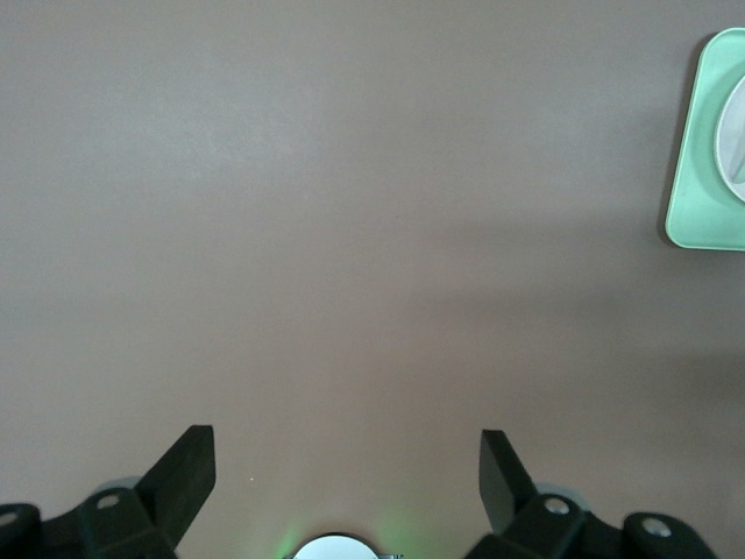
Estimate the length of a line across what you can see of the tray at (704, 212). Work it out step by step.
Physical size ≈ 24.9 cm
Edge pixels: (705, 48), (705, 248)
Apparent size = 248 - 48 = 200 px
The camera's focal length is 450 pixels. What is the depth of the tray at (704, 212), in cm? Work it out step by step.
Depth = focal length · physical size / apparent size = 450 · 24.9 / 200 = 56.0 cm
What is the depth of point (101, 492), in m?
0.110
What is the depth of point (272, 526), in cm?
69.2
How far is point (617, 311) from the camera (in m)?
0.625
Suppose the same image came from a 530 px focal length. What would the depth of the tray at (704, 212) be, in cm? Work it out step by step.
Depth = focal length · physical size / apparent size = 530 · 24.9 / 200 = 66.0 cm
